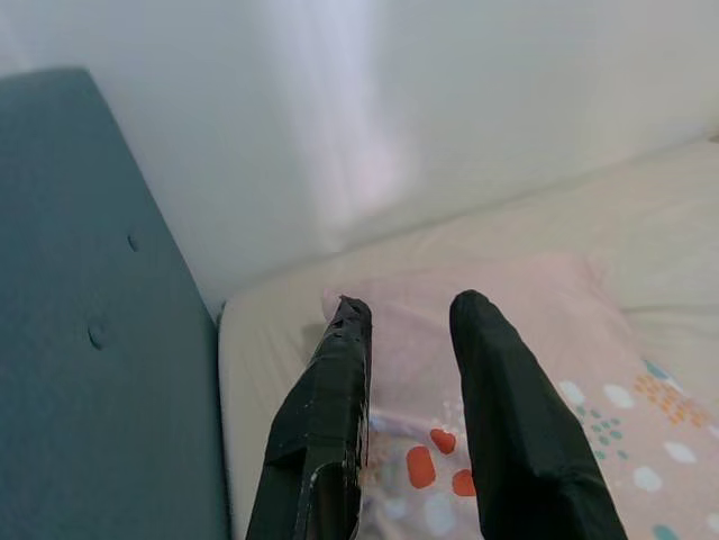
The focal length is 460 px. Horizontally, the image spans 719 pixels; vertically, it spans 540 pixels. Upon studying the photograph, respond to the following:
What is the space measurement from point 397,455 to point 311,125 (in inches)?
24.49

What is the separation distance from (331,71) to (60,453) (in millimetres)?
713

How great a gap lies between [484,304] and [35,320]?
332 millimetres

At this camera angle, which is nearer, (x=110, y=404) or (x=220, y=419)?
(x=110, y=404)

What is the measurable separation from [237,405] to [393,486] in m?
0.367

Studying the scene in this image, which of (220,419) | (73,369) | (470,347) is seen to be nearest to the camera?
(470,347)

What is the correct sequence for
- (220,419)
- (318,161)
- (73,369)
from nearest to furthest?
(73,369)
(220,419)
(318,161)

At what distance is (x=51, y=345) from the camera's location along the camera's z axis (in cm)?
31.9

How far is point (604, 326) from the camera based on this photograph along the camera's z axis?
1.559 ft

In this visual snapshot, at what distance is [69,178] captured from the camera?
455 mm

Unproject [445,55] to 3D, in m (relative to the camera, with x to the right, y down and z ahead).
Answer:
(0.149, -0.402, 0.857)

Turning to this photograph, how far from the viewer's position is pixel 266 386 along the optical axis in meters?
0.701

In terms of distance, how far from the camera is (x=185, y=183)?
31.81 inches

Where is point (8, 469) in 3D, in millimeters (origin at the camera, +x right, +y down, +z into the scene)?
(-188, 104, 240)

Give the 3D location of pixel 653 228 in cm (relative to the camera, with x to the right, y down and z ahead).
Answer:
(54.0, -7.8, 86.0)

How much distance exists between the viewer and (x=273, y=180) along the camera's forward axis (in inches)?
33.72

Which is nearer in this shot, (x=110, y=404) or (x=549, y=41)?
(x=110, y=404)

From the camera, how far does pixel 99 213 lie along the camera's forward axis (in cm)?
50.4

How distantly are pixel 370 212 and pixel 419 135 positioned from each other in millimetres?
180

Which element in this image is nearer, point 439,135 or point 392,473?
point 392,473

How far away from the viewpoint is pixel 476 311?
95 millimetres

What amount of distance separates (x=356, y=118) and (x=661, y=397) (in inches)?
26.11

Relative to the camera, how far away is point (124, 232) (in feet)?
1.848
